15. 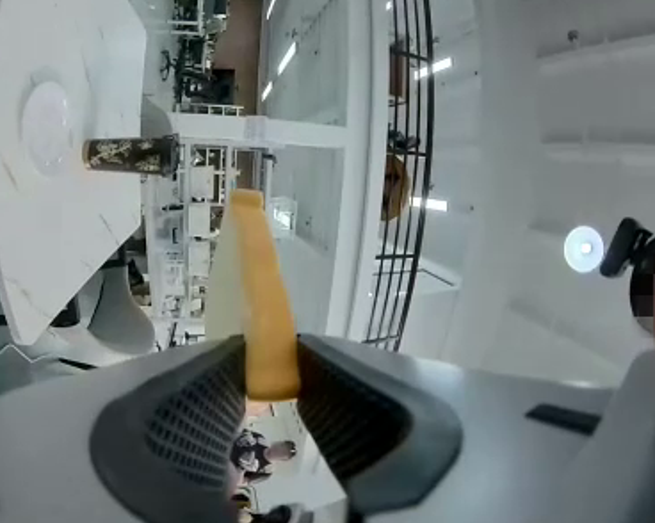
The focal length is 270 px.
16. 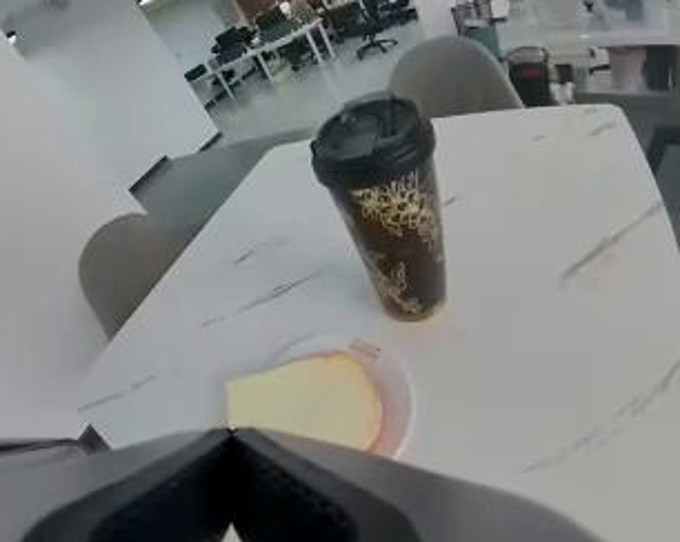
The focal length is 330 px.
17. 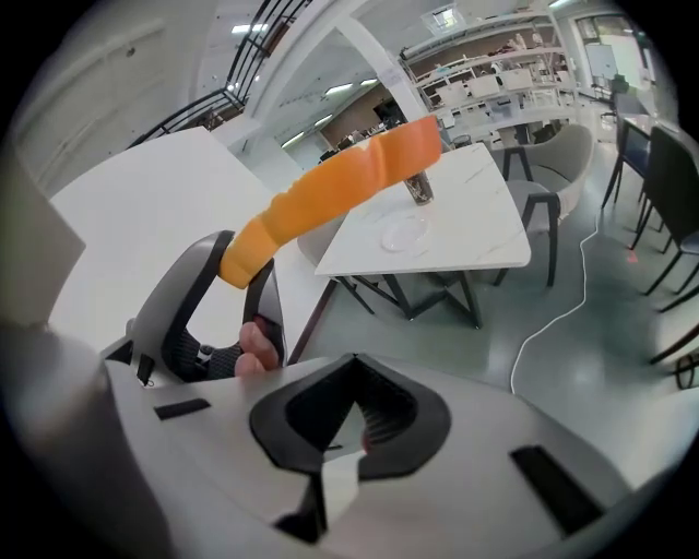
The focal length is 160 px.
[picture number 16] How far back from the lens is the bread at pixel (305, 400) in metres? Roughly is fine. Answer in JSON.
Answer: {"estimate_m": 0.3}
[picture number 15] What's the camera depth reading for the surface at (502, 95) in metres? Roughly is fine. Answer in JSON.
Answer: {"estimate_m": 3.2}
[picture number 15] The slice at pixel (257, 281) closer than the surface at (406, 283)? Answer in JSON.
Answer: {"estimate": true}
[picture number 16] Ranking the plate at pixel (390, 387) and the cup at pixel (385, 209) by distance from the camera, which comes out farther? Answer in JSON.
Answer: {"estimate": "plate"}
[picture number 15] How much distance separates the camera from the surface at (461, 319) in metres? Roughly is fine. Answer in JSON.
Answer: {"estimate_m": 4.3}
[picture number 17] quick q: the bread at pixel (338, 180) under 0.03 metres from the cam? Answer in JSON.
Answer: {"estimate": false}
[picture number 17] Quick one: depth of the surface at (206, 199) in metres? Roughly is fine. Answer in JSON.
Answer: {"estimate_m": 1.0}
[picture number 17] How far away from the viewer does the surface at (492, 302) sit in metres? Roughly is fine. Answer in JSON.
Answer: {"estimate_m": 0.8}
